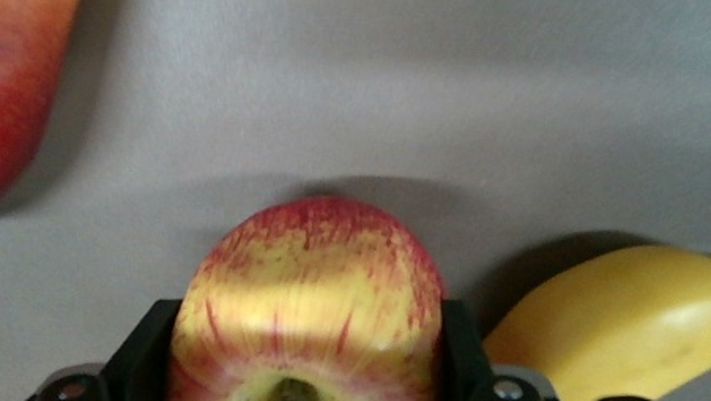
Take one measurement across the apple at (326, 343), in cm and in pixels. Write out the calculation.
Physical size: about 6.1 cm
Edge pixels: (171, 343), (440, 343)
Size in the image = 440 - 171 = 269 px
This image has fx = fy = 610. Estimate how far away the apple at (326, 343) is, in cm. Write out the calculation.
Distance = focal length * physical size / size in the image = 610 * 6.1 / 269 = 13.8 cm
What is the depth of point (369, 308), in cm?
13.5
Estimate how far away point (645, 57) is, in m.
0.180
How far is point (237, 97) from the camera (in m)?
0.190
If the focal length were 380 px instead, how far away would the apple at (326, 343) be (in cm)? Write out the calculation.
Distance = focal length * physical size / size in the image = 380 * 6.1 / 269 = 8.6 cm
